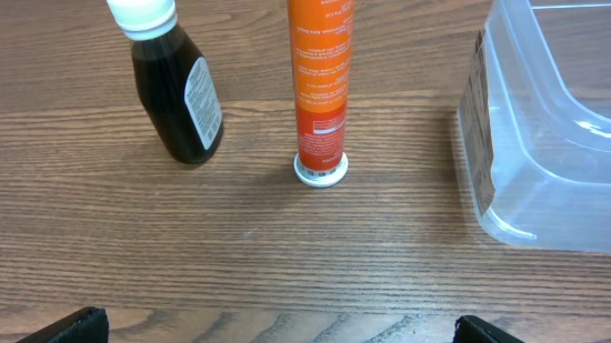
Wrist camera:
Q: If the white cap at (142, 18) tows the orange tube behind it, which way is the pair heading in the image, right or left?
A: left
Q: In the camera image, which way does the gripper travel when it goes straight from the white cap at (142, 18) over to the orange tube: left or right?
A: right
